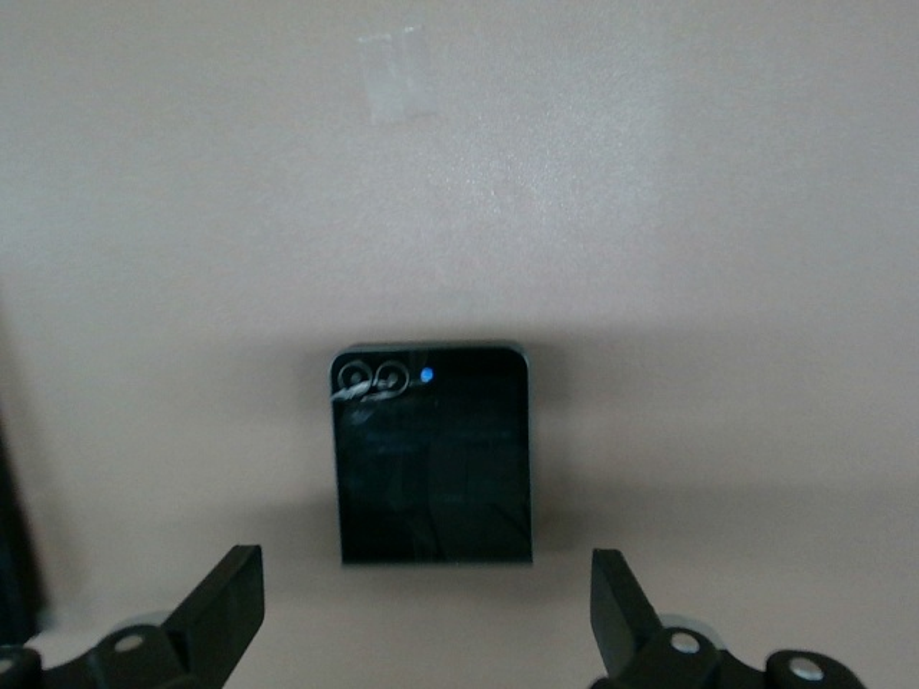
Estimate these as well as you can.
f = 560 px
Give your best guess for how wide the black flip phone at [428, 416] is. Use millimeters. 66 mm
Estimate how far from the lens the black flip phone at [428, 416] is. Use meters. 0.190 m
